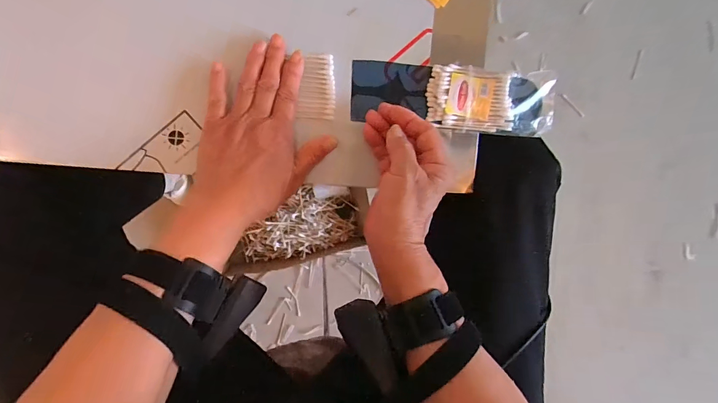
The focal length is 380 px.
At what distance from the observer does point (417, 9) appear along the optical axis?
373 mm

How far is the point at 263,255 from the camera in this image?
2.640ft

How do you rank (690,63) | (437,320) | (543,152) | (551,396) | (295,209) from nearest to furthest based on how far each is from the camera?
(437,320)
(543,152)
(295,209)
(690,63)
(551,396)

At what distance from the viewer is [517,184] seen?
0.408m

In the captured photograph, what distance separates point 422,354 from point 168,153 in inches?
11.21

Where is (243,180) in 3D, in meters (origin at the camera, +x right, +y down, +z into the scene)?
(-0.096, -0.018, 0.313)

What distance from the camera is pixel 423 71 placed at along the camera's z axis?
0.377m

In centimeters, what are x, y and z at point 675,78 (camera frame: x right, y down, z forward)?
(82.0, -31.9, 97.9)

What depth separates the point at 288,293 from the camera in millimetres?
827

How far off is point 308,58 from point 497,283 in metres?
0.296

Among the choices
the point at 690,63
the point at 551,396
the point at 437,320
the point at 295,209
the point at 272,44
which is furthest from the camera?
the point at 551,396

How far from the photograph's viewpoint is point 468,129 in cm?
38.1

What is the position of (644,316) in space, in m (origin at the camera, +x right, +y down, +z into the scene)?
(0.717, 0.288, 0.949)

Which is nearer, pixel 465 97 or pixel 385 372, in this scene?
pixel 385 372

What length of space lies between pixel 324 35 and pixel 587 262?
1.051 meters

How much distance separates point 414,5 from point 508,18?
61.9cm

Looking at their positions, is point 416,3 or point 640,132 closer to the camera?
point 416,3

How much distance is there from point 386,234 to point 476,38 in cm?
22.5

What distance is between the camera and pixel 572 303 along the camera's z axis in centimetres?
103.3

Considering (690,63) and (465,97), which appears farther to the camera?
(690,63)

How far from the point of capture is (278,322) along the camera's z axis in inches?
32.48

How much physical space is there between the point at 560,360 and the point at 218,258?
3.567 ft

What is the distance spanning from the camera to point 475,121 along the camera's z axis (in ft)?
1.236
